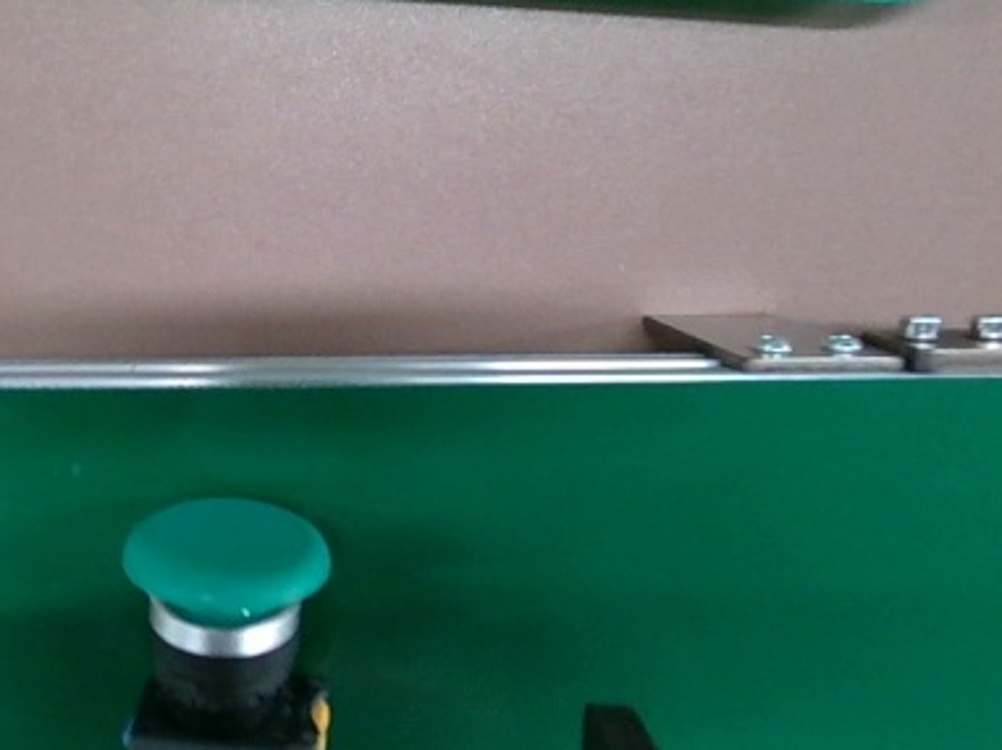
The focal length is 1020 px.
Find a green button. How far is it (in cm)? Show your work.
Position in the image: (224, 559)
Edges: (124, 562), (329, 562)
Size in pixels = 329 - 124 = 205 px
Physical size ≈ 3.9 cm
Depth = focal length · physical size / size in pixels = 1020 · 3.9 / 205 = 19.4 cm
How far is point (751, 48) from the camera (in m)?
0.257
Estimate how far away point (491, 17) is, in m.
0.256
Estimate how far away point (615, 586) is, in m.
0.210
